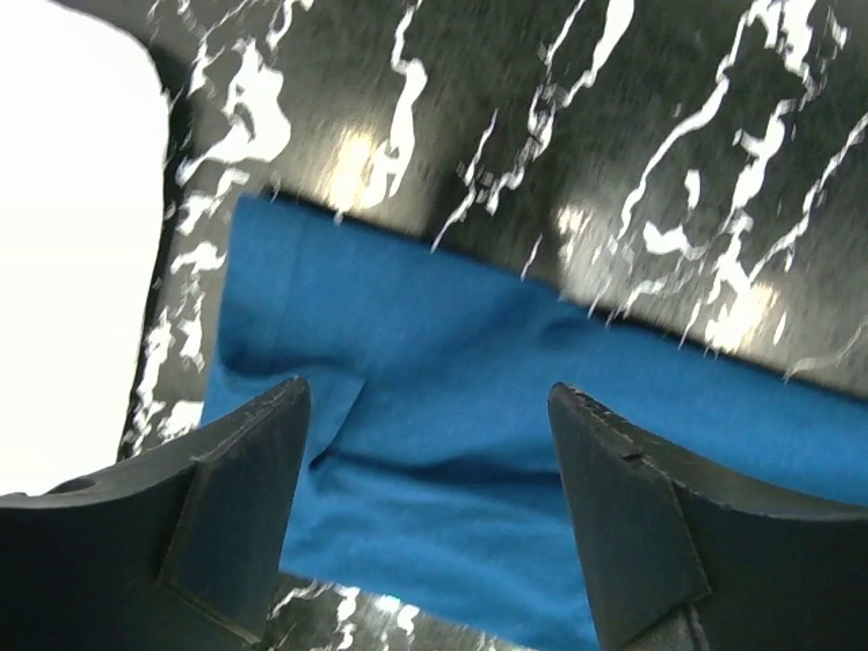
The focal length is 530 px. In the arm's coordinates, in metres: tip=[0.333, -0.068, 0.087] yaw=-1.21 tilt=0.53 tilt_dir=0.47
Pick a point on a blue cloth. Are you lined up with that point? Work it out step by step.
Blue cloth: pixel (429, 356)
Spot straight below the gripper: (441, 325)
Gap right in the image ≈ -0.005 m
Gap up in the image ≈ -0.012 m
Image right, in the arm's axes = (cos(yaw), sin(yaw)) = (cos(-1.21), sin(-1.21)) = (0.353, -0.936)
Image up, in the arm's axes = (-sin(yaw), cos(yaw)) = (0.936, 0.353)
Move = gap right · image right + gap up · image up = -0.005 · (0.353, -0.936) + (-0.012) · (0.936, 0.353) = (-0.013, 0.000) m
New position = tip + move = (0.333, -0.068) + (-0.013, 0.000) = (0.320, -0.068) m
Length of the move = √((-0.013)² + 0.000²) = 0.013 m
Lined up (within 0.02 m)? 0.013 < 0.02, so yes
